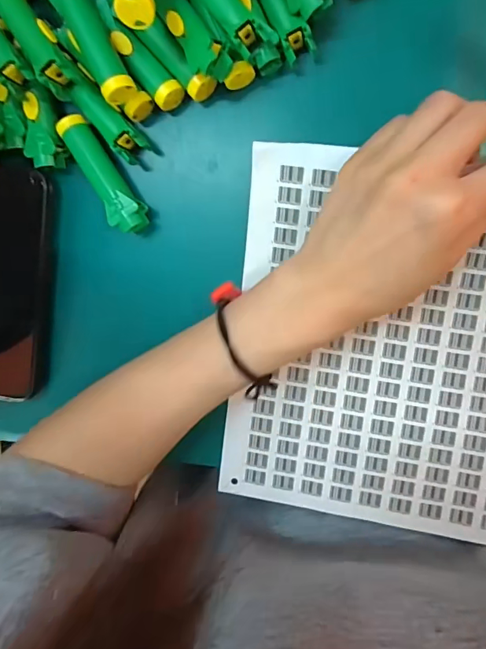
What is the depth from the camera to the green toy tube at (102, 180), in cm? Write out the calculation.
Edge pixels: (60, 119), (139, 232)
Physical size across the view ≈ 9.0 cm
Size in pixels = √((139 − 60)² + (232 − 119)²) = 138 px
Focal length ≈ 430 px
Distance from the camera = focal length × physical size ÷ size in pixels = 430 × 9.0 ÷ 138 = 28.0 cm
